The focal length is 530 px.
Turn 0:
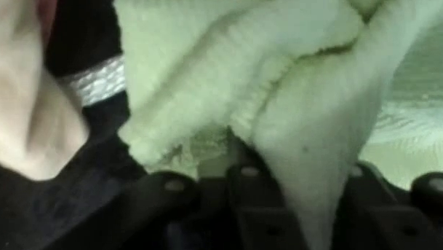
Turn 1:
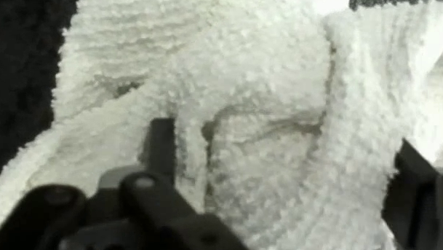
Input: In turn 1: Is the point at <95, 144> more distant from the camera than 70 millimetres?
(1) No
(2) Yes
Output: 2
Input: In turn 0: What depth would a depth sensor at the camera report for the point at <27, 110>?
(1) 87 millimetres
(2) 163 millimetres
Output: 2
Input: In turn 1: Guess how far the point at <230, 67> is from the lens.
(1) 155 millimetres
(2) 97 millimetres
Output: 1
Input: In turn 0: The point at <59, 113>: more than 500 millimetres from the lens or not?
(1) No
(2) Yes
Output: 1
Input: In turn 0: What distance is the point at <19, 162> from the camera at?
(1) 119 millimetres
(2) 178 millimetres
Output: 2
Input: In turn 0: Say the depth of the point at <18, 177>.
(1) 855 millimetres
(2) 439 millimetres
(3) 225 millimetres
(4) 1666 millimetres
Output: 3
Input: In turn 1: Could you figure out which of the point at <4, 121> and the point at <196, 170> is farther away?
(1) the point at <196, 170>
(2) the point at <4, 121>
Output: 2
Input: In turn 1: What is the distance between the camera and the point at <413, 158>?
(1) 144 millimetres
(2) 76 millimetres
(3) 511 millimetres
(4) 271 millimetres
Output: 1
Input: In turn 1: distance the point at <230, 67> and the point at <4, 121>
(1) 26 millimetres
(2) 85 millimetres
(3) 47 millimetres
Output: 2
